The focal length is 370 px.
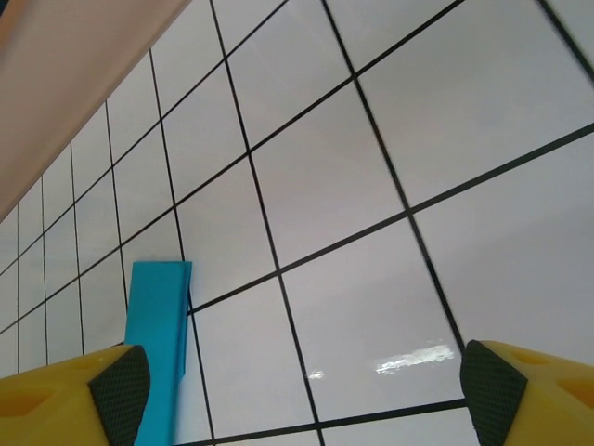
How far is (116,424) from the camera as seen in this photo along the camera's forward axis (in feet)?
0.26

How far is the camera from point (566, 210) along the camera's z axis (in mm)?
164

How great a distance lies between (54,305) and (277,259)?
382 mm

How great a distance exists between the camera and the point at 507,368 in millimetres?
73

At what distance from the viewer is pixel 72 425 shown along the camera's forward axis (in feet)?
0.21

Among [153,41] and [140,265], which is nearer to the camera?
[140,265]

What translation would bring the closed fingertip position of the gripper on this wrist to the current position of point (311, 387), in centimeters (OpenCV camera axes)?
(0.7, 6.7, 13.8)

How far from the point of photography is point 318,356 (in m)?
0.23

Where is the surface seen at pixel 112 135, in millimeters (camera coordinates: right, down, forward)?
(-219, -109, 434)

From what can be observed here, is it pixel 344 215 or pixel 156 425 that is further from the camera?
pixel 156 425

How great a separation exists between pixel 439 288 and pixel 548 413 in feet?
0.44

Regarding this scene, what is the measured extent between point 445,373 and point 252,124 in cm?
22.0

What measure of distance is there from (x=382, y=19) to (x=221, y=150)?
0.519 feet

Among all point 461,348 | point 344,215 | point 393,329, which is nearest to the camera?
point 461,348

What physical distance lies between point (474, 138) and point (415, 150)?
0.103 ft

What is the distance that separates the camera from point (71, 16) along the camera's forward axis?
0.39m

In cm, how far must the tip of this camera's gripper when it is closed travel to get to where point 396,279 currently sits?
12.7

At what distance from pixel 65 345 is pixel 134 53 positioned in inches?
14.15

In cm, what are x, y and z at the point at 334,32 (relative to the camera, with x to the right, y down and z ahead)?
(2.7, -13.6, 25.5)

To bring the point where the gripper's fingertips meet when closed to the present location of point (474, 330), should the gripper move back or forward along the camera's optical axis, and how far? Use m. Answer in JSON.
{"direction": "forward", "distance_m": 0.087}

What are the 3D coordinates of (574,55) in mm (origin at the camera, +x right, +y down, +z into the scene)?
(130, -80, 169)

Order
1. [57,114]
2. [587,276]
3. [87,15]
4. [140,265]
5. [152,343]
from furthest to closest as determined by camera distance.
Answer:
1. [57,114]
2. [87,15]
3. [140,265]
4. [152,343]
5. [587,276]

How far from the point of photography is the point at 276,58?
0.29 m

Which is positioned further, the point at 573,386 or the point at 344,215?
the point at 344,215

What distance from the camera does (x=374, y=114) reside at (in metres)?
0.23

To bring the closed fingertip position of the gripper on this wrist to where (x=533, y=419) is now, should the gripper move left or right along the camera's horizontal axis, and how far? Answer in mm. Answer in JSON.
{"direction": "right", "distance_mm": 41}

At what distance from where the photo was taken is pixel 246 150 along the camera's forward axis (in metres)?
0.29
